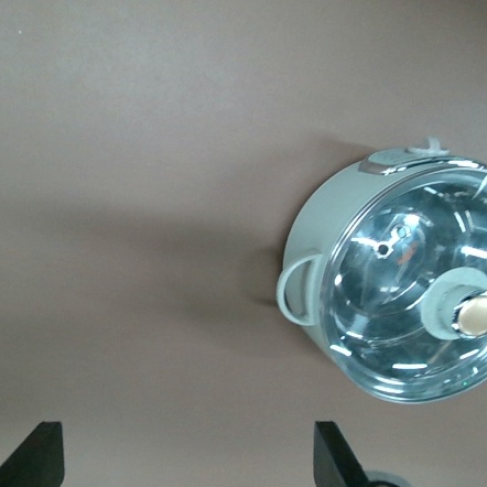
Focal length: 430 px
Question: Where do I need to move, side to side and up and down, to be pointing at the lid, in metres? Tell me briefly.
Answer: 0.201 m right and 0.035 m up.

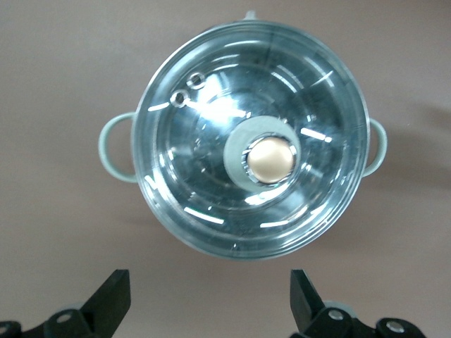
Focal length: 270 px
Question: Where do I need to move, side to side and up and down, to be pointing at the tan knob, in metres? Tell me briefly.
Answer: 0.045 m right and 0.068 m up.

